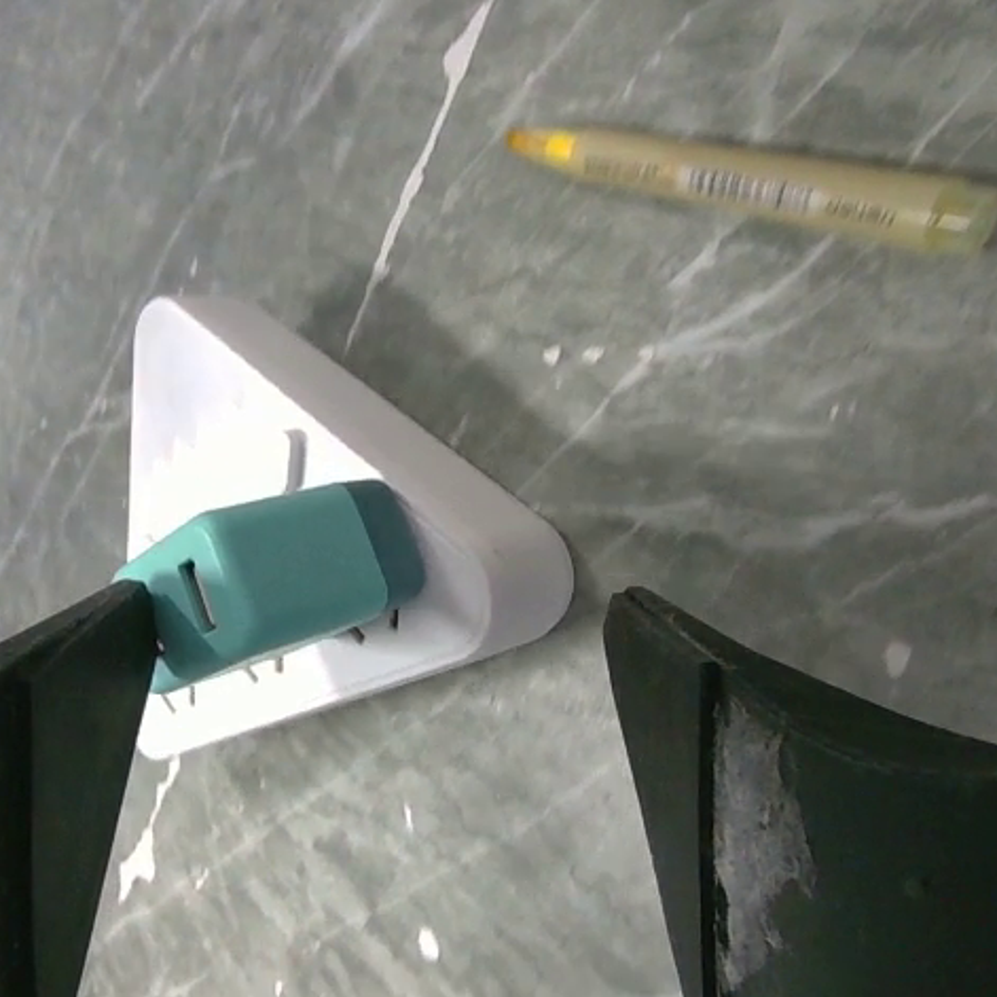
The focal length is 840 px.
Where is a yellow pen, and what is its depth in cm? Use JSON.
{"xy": [894, 206], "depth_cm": 13.1}
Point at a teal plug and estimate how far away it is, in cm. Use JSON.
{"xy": [255, 581], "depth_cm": 14.3}
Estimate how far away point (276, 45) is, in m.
0.28
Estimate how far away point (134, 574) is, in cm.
15.7
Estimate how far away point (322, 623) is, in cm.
14.9
